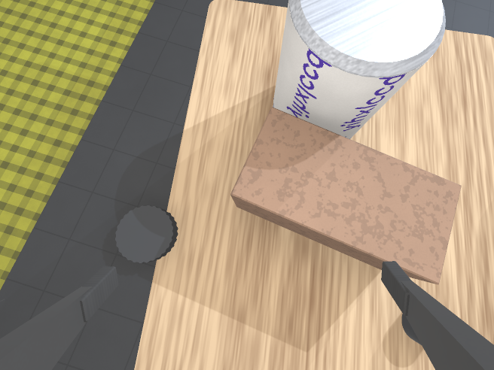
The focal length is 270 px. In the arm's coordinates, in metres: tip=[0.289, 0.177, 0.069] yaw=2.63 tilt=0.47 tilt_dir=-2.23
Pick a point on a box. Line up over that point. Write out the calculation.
Box: at (348, 196)
Going straight down, the gripper lands at: (250, 257)
Offset right in the picture ≈ 0.053 m
Offset up in the picture ≈ 0.034 m
Picture right, in the arm's axes = (cos(yaw), sin(yaw)) = (cos(2.63), sin(2.63)) = (-0.872, 0.490)
Picture up, in the arm's axes = (-sin(yaw), cos(yaw)) = (-0.490, -0.872)
Move = offset right * picture right + offset up * picture up = 0.053 * (-0.872, 0.490) + 0.034 * (-0.490, -0.872) = (-0.063, -0.004) m
Target = tip + move = (0.289, 0.177) + (-0.063, -0.004) = (0.226, 0.173) m
Length of the move = sqrt((-0.063)^2 + (-0.004)^2) = 0.063 m
Already lined up (within 0.02 m)? 0.063 >= 0.02, so no
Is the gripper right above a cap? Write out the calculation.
Cap: at (146, 234)
Going straight down, the gripper lands at: (250, 257)
Offset right in the picture ≈ -0.071 m
Offset up in the picture ≈ 0.018 m
Picture right, in the arm's axes = (cos(yaw), sin(yaw)) = (cos(2.63), sin(2.63)) = (-0.872, 0.490)
Picture up, in the arm's axes = (-sin(yaw), cos(yaw)) = (-0.490, -0.872)
Move = offset right * picture right + offset up * picture up = -0.071 * (-0.872, 0.490) + 0.018 * (-0.490, -0.872) = (0.053, -0.050) m
Target = tip + move = (0.289, 0.177) + (0.053, -0.050) = (0.342, 0.127) m
Length of the move = sqrt(0.053^2 + (-0.050)^2) = 0.073 m
Lined up (within 0.02 m)? 0.073 >= 0.02, so no
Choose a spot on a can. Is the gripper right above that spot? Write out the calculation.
Can: at (355, 40)
Going straight down, the gripper lands at: (250, 257)
Offset right in the picture ≈ 0.046 m
Offset up in the picture ≈ 0.094 m
Picture right, in the arm's axes = (cos(yaw), sin(yaw)) = (cos(2.63), sin(2.63)) = (-0.872, 0.490)
Picture up, in the arm's axes = (-sin(yaw), cos(yaw)) = (-0.490, -0.872)
Move = offset right * picture right + offset up * picture up = 0.046 * (-0.872, 0.490) + 0.094 * (-0.490, -0.872) = (-0.086, -0.059) m
Target = tip + move = (0.289, 0.177) + (-0.086, -0.059) = (0.203, 0.118) m
Length of the move = sqrt((-0.086)^2 + (-0.059)^2) = 0.104 m
Lined up (within 0.02 m)? 0.104 >= 0.02, so no
